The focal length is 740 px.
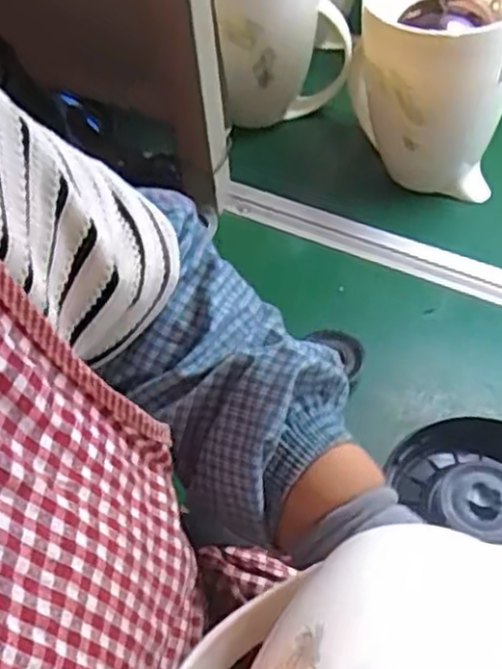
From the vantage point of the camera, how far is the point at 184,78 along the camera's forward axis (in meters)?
0.717

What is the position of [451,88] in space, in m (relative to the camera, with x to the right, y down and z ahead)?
(0.180, -0.218, 0.682)

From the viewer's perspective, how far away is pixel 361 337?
68.3cm

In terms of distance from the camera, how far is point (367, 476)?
36.2 cm

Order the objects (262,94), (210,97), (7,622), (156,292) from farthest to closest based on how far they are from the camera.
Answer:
(262,94) → (210,97) → (156,292) → (7,622)

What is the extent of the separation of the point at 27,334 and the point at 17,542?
76 millimetres

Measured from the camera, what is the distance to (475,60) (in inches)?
25.56

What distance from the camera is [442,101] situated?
0.697 metres

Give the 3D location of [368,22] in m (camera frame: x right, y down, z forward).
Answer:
(0.106, -0.275, 0.690)

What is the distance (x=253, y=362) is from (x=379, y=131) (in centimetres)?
48.3

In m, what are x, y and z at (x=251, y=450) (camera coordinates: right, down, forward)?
(0.000, 0.056, 0.354)

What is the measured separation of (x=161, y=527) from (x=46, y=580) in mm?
85

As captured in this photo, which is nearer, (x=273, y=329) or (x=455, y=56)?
(x=273, y=329)

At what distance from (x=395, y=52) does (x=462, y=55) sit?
0.058 m

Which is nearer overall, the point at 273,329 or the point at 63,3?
the point at 273,329

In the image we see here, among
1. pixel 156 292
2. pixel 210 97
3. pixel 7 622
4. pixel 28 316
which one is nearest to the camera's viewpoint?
pixel 7 622

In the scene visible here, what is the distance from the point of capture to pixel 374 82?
72.6 centimetres

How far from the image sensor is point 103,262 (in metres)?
0.348

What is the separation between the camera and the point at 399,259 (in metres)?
0.728

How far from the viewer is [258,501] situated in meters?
0.358

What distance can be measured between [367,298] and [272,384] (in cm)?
36.9

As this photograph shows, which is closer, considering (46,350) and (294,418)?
(46,350)

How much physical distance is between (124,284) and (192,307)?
46 mm
